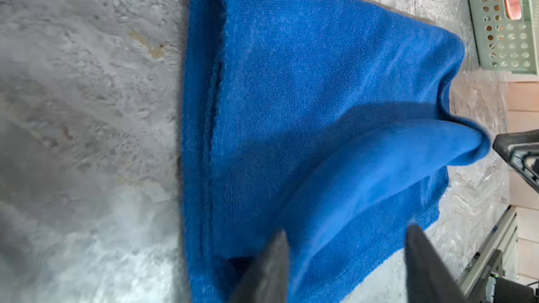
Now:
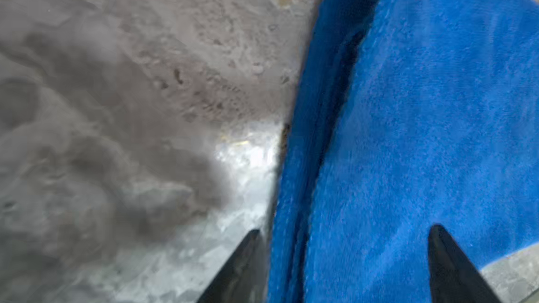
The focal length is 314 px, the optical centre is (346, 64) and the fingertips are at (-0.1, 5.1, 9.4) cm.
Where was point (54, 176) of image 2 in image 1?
out of view
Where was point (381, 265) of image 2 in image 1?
[303, 268]
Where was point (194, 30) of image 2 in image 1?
[77, 91]
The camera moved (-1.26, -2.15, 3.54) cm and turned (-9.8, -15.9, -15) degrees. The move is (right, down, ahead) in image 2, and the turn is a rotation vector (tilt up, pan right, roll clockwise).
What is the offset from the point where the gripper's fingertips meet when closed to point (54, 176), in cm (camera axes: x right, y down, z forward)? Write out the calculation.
Same point in image 1: out of view, so can't triangulate
Depth: about 7.5 cm
Right of the camera: about -7.0 cm
Down from the camera: about 2.5 cm
Offset = (right, down, depth) - fingertips = (-7.0, 2.5, 7.5) - (-0.1, 5.1, 9.4) = (-6.9, -2.6, -1.9) cm
Between the fingers? no
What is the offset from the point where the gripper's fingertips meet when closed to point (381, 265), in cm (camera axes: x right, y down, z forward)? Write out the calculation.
Same point in image 1: (303, 268)
Lens distortion: small
Without the rotation = (303, 268) rotated by (9.8, 15.9, 15) degrees = (350, 191)
Disparity in y = 191 - 265 = -74 px
Pixels from centre = 191 - 64 = 127 px
Depth = (focal length * move down - pixels from centre * move ahead) / disparity = (314 * (-2.15) - 127 * 3.54) / (-74) = (-675.1 - 449.58) / (-74) = -1124.68 / (-74) = 15.2 cm
Right of the camera: about 1.7 cm
Down from the camera: about 9.1 cm
Offset = (right, down, depth) - fingertips = (1.7, 9.1, 15.2) - (-0.1, 5.1, 9.4) = (1.8, 4.0, 5.8) cm
Between the fingers? no
